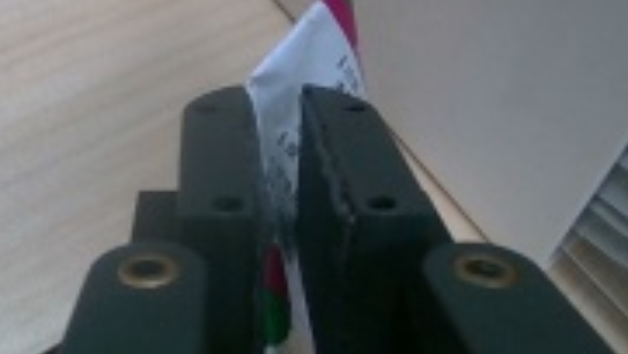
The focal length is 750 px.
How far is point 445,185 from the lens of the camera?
0.582ft

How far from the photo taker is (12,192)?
0.465 feet

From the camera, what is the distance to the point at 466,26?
0.153 metres

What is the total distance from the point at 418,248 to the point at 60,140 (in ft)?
0.313

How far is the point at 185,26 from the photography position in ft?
0.584

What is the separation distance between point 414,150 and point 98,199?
0.242 ft

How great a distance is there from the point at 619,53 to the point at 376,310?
3.03 inches

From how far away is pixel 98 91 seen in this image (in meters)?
0.160

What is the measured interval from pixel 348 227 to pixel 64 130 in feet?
0.304

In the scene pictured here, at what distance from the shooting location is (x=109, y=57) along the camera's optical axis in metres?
0.166

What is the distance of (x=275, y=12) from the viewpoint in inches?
7.54

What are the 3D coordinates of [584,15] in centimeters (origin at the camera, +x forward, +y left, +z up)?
(13.5, -4.6, 2.8)

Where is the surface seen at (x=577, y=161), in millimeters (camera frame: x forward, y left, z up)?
(150, -49, 3)

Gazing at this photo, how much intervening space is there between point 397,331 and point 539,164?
3.30 inches

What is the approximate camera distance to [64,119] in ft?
0.504

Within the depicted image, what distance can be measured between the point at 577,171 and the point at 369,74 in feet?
0.167

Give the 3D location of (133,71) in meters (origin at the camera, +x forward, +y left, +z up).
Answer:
(0.166, 0.041, 0.024)

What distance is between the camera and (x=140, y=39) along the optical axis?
17.1 cm
